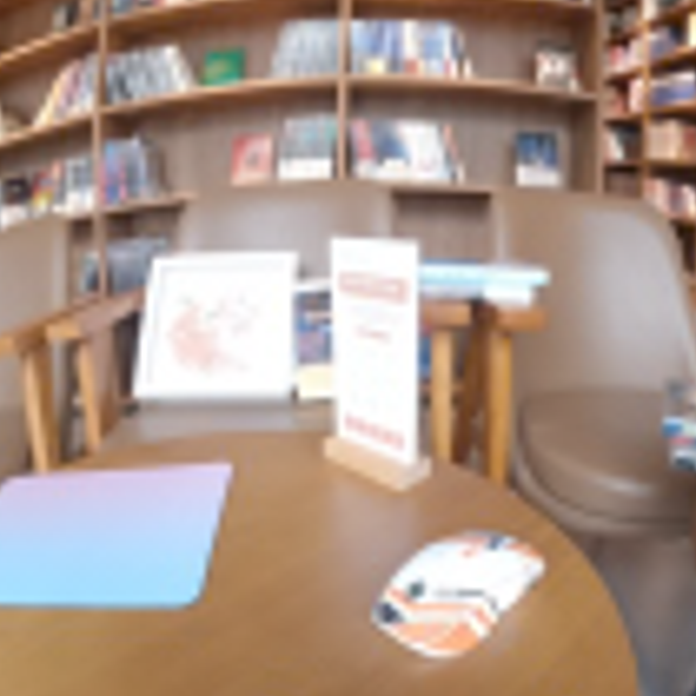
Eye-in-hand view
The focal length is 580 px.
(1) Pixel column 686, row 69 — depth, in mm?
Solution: 2776
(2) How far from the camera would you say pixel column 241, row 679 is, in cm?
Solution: 28.7
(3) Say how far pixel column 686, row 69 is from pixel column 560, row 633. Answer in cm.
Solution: 364.7
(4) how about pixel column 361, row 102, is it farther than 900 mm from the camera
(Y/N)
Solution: Y
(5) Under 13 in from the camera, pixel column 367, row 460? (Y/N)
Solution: N
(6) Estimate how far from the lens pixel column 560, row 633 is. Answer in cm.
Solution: 31.0
